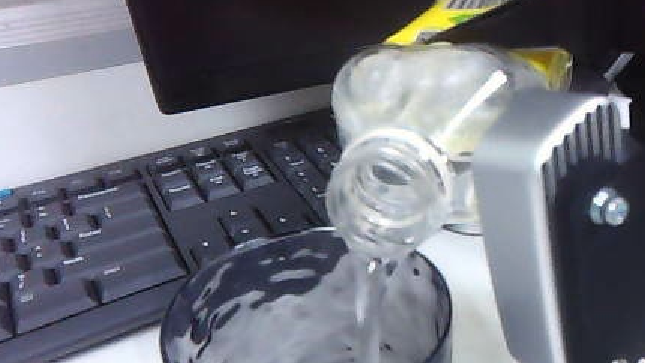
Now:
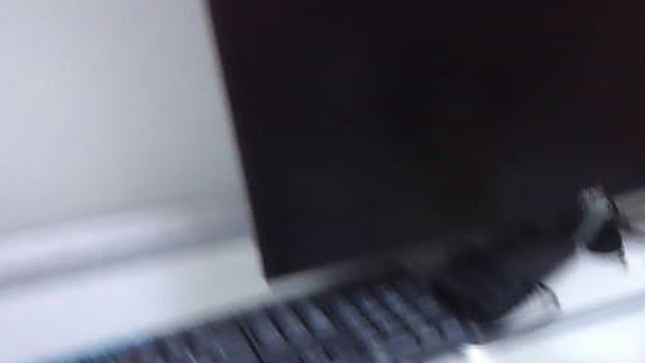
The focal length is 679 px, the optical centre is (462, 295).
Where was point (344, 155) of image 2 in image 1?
out of view
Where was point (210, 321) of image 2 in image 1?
[99, 172]
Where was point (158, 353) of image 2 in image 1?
[18, 214]
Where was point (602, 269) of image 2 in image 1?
hidden
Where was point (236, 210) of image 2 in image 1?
[120, 4]
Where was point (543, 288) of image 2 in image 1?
hidden
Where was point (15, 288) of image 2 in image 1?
out of view
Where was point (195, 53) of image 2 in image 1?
out of view
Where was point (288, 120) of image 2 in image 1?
out of view
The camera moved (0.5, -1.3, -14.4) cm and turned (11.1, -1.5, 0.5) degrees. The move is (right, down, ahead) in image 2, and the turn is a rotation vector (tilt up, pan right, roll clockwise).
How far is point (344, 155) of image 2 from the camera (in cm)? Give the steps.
In image 1: out of view, so can't triangulate
Depth by eye: about 43.8 cm
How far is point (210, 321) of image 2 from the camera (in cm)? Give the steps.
In image 1: (99, 172)
Lens distortion: small
Corrected for the turn = (99, 172) rotated by (-11.1, 1.5, -0.5) degrees = (126, 309)
Disparity in x = 126 - 210 = -84 px
Pixels from centre = 126 - 462 = -336 px
Depth = (focal length * move right - pixels from centre * move ahead) / disparity = (679 * 0.5 - (-336) * (-14.4)) / (-84) = (339.5 - 4838.4) / (-84) = -4498.9 / (-84) = 53.6 cm
